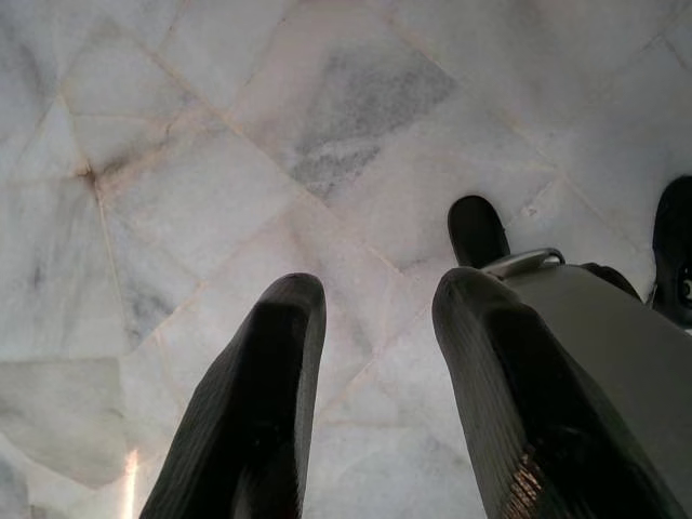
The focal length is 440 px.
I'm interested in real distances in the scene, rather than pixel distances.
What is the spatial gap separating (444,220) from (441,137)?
117 mm

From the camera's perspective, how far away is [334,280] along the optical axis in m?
0.683

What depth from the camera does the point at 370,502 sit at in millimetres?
729

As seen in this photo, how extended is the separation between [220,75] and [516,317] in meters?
0.702

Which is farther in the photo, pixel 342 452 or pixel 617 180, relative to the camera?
pixel 342 452

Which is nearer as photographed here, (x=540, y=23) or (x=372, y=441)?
(x=540, y=23)

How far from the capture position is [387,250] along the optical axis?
662 mm

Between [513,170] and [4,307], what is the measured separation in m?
0.927

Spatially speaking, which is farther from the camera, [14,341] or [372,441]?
[14,341]

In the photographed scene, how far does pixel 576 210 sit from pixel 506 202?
3.75 inches

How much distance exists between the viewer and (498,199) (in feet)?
2.048

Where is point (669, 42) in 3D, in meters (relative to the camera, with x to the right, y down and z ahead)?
(0.413, -0.280, 0.563)

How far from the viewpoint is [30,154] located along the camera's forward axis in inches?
29.77

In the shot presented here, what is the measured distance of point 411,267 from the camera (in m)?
0.659

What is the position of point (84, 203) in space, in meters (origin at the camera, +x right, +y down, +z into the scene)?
(-0.452, -0.096, 0.749)

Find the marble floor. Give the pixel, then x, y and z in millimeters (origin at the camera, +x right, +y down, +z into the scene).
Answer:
(215,162), at (-209, -153, 690)

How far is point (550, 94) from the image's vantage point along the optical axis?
0.593m

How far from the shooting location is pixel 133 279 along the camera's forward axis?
752 millimetres
